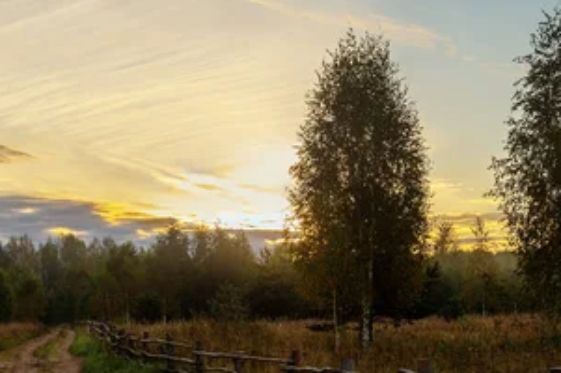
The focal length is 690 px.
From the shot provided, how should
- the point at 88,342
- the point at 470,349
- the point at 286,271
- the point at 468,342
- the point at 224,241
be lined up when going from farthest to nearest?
the point at 224,241 > the point at 286,271 > the point at 88,342 > the point at 468,342 > the point at 470,349

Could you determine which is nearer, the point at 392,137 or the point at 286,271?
the point at 392,137

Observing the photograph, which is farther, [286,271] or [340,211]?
[286,271]

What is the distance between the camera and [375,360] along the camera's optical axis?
58.3 feet

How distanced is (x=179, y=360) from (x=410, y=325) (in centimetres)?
2033

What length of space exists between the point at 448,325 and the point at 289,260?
12.3m

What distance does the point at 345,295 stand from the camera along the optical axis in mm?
27667

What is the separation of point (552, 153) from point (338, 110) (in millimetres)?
8531

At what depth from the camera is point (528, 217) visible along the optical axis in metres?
25.3

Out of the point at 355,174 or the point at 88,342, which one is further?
the point at 88,342

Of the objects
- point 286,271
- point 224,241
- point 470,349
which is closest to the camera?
point 470,349

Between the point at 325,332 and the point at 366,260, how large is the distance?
310 inches

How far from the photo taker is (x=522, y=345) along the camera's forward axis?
22.7 metres

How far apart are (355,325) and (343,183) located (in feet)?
37.3

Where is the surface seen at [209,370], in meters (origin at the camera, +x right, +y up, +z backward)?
(-1.90, -5.07, -19.27)

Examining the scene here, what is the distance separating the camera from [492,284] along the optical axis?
29421mm

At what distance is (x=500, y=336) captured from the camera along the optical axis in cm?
2643

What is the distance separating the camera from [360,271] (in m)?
26.8

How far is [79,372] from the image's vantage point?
93.5 feet

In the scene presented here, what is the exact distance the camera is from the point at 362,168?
27194mm

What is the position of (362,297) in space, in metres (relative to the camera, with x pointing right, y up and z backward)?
(3.24, -4.37, -26.81)

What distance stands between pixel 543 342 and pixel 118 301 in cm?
5508

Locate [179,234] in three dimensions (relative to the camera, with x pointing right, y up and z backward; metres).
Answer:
(-11.21, -5.48, -80.78)
